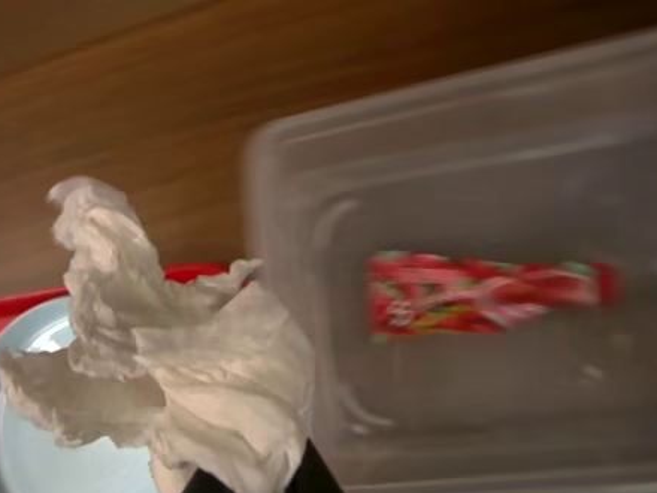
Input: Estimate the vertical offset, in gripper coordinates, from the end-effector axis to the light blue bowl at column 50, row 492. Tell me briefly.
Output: It's 8.4 inches down.
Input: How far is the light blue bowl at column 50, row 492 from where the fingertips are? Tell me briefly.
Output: About 12.3 inches straight-line.
